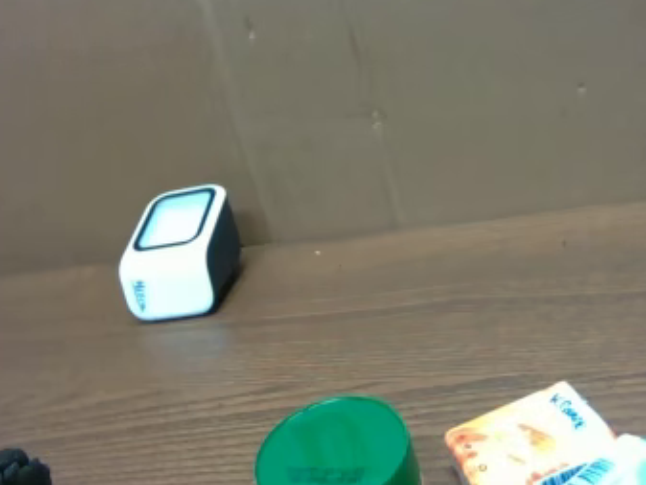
I'd like the distance from the camera to the point at (x=604, y=204). Reply in plain English. Measured from the camera, the point at (x=604, y=204) is 22.7in away.
Depth estimate for the point at (x=131, y=43), please. Reply in plain English. The depth of the point at (x=131, y=43) is 25.9in.
The point at (x=597, y=215) and the point at (x=520, y=324): which of them is farther from the lens? Reply in plain English. Of the point at (x=597, y=215) and the point at (x=520, y=324), the one with the larger depth is the point at (x=597, y=215).
Work out whether the point at (x=631, y=22) or the point at (x=369, y=257) is the more distant one. Reply in plain English. Ranking the point at (x=631, y=22) and the point at (x=369, y=257) by depth, the farther comes out as the point at (x=369, y=257).
